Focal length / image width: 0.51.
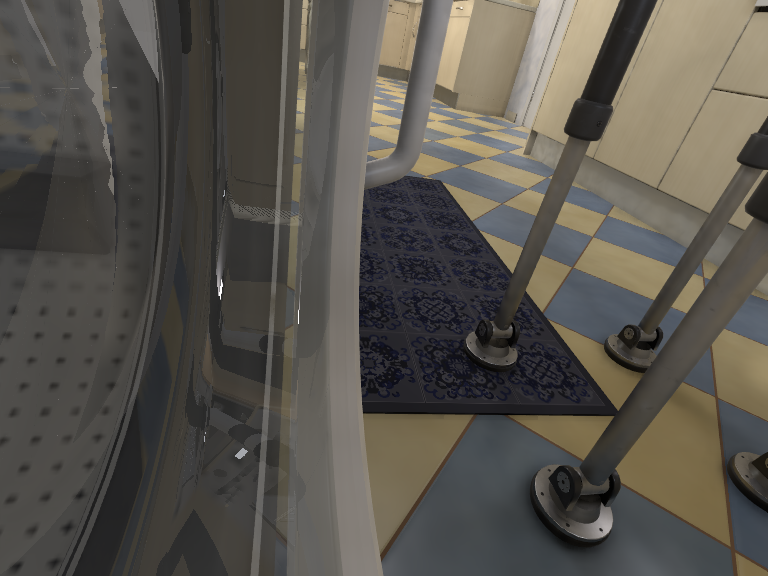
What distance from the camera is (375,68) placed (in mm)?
243

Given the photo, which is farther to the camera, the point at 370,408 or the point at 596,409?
the point at 596,409

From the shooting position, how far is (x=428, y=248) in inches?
42.27

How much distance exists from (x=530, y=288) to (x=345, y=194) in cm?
83.8

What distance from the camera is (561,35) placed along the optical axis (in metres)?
3.121

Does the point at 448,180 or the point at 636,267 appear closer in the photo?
the point at 636,267

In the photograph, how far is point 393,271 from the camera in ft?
3.065

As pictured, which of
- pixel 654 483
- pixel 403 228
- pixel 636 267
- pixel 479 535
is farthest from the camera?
pixel 636 267

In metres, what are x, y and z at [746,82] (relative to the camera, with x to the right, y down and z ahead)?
(1.142, -0.647, 1.270)

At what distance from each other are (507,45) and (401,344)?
12.277ft

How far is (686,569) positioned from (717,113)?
148.3 centimetres

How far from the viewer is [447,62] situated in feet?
12.529

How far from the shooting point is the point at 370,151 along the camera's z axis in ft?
6.113

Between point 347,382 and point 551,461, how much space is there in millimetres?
460

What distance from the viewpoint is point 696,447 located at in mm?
636

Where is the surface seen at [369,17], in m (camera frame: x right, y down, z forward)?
(-0.008, -0.144, 0.215)

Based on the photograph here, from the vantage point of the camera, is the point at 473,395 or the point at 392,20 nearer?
the point at 473,395

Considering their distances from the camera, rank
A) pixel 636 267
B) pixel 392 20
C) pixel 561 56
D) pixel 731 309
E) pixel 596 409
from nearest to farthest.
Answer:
pixel 731 309 → pixel 596 409 → pixel 636 267 → pixel 561 56 → pixel 392 20

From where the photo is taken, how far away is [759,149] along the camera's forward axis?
1.921ft

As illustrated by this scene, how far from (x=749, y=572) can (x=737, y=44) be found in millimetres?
1562

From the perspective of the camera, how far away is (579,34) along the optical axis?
2.028 meters

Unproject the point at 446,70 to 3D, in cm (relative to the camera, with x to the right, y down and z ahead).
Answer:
(59.4, -206.7, 383.3)

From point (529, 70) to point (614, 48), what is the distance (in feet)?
11.684
